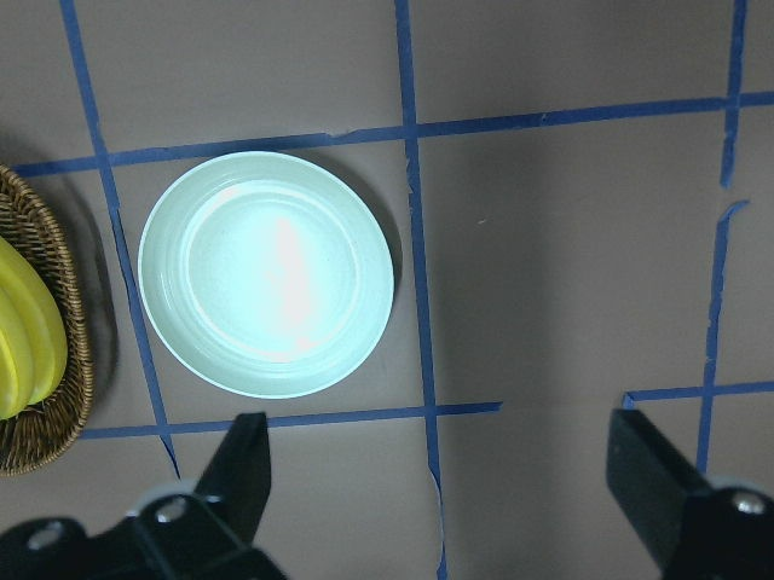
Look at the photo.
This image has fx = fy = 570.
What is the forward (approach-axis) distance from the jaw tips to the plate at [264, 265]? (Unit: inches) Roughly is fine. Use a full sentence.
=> In the gripper's forward direction, the gap from the tips to the plate at [264, 265] measures 12 in.
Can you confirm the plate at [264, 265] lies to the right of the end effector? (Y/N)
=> N
